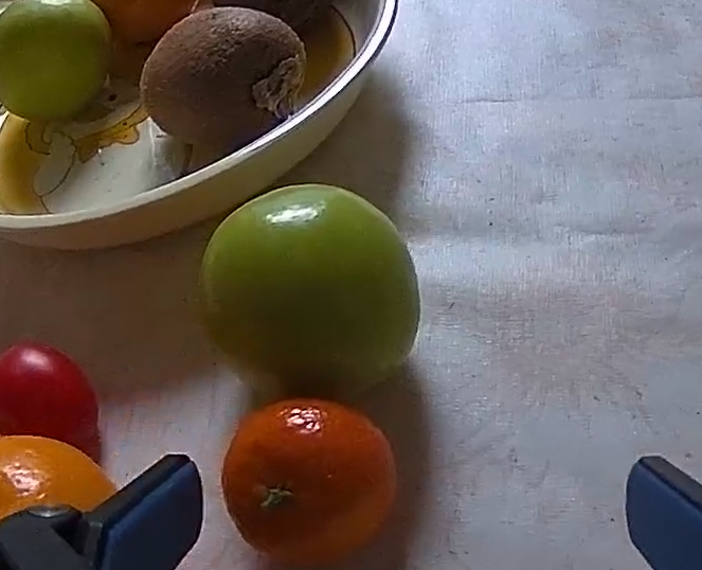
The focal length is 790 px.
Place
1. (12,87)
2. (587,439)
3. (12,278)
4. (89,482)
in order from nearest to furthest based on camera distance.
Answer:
(89,482) < (587,439) < (12,278) < (12,87)

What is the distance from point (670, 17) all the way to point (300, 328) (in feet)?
0.72

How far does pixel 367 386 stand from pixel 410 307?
0.02 meters

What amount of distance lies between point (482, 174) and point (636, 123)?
0.06 m

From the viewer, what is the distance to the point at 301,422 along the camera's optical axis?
16.9 cm

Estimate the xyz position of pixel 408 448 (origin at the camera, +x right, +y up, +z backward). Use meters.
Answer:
(0.014, -0.041, -0.197)

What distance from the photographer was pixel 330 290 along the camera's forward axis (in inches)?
7.09

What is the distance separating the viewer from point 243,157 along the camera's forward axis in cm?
22.6

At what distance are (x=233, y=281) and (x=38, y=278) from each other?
11.0 centimetres

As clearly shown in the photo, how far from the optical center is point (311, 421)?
170mm

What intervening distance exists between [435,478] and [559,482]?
0.100 ft

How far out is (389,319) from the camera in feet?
0.60

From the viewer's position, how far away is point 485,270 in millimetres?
229

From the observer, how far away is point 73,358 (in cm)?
23.6

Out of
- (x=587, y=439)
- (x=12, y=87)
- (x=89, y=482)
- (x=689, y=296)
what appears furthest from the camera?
(x=12, y=87)

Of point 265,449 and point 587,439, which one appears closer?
point 265,449

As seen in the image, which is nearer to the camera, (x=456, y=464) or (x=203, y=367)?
(x=456, y=464)

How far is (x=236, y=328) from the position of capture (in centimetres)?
18.9

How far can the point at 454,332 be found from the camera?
217 mm

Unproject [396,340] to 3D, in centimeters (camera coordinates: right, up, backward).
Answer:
(1.1, -1.3, -18.8)

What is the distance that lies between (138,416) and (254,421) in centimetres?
6.0

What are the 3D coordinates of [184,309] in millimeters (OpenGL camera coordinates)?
(-51, -8, -240)

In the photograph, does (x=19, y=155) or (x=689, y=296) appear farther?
(x=19, y=155)
